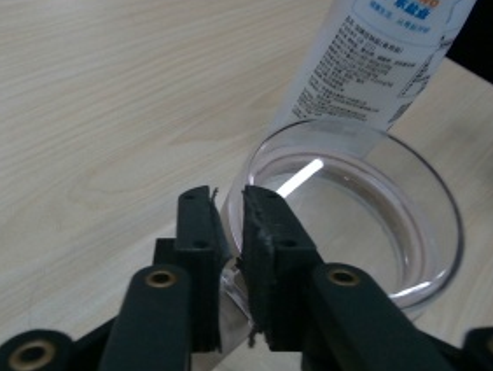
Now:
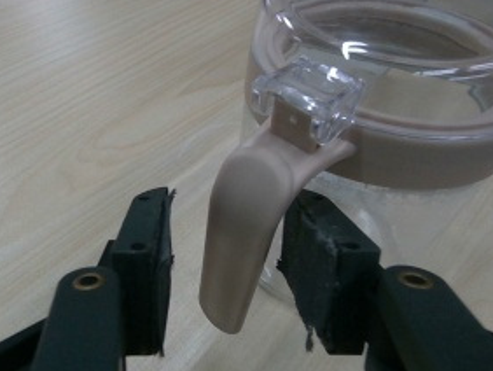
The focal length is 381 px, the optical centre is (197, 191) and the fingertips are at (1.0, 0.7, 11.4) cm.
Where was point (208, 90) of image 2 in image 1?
[198, 143]
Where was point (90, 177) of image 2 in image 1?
[77, 218]
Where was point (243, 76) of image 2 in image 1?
[233, 133]
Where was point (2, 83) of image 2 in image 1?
[8, 96]
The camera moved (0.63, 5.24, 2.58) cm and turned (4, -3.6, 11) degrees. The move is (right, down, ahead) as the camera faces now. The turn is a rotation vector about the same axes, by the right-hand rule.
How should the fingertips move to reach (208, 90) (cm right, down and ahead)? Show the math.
In image 1: (198, 143)
Lens distortion: small
With the camera's turn undone = (198, 143) rotated by (-4, 3.6, -11) degrees = (215, 168)
Shift in y = 168 - 90 = 78 px
Pixels from centre = 168 - 191 = -23 px
Depth = (focal length * move down - pixels from centre * move ahead) / shift = (381 * 5.24 - (-23) * 2.58) / 78 = (1996.44 - (-59.34)) / 78 = 2055.78 / 78 = 26.4 cm
Right of the camera = (x - centre x) * depth / focal length = (208 - 197) * 26.4 / 381 = 0.8 cm
Down from the camera = (y - centre y) * depth / focal length = (90 - 191) * 26.4 / 381 = -7.0 cm
From the fingertips = (right, down, depth) - fingertips = (0.8, -7.0, 26.4) - (1.0, 0.7, 11.4) = (-0.2, -7.7, 15.0) cm
Would closing now pinch that exact spot? no
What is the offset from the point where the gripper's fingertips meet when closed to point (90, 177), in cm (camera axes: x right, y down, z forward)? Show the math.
In image 1: (77, 218)
Lens distortion: small
With the camera's turn undone = (77, 218) rotated by (-4, 3.6, -11) degrees = (111, 264)
Shift in y = 264 - 177 = 87 px
Pixels from centre = 264 - 191 = 73 px
Depth = (focal length * move down - pixels from centre * move ahead) / shift = (381 * 5.24 - 73 * 2.58) / 87 = (1996.44 - 188.34) / 87 = 1808.1 / 87 = 20.8 cm
Right of the camera = (x - centre x) * depth / focal length = (90 - 197) * 20.8 / 381 = -5.8 cm
Down from the camera = (y - centre y) * depth / focal length = (177 - 191) * 20.8 / 381 = -0.8 cm
From the fingertips = (right, down, depth) - fingertips = (-5.8, -0.8, 20.8) - (1.0, 0.7, 11.4) = (-6.8, -1.5, 9.4) cm
Would closing now pinch that exact spot? no
